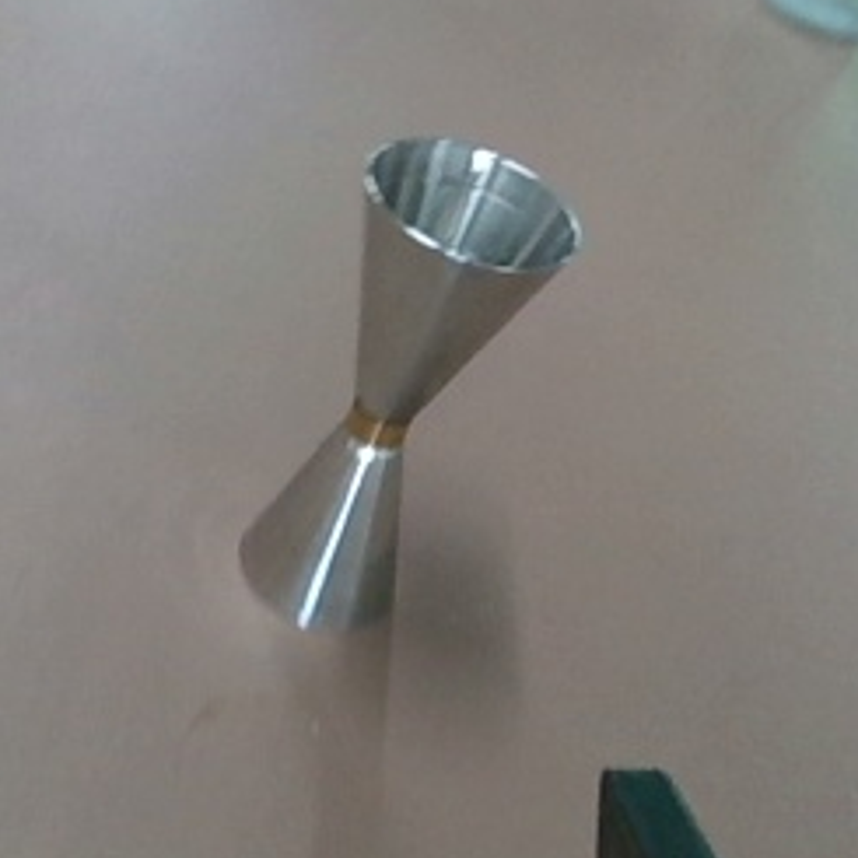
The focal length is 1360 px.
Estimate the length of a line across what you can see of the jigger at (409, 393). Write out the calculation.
Real span ≈ 12.3 cm
Opposite edges: (331, 627), (490, 152)
Apparent span = √((490 − 331)² + (627 − 152)²) = 501 px
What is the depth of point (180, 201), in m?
0.47
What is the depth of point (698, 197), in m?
0.58
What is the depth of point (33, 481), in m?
0.34
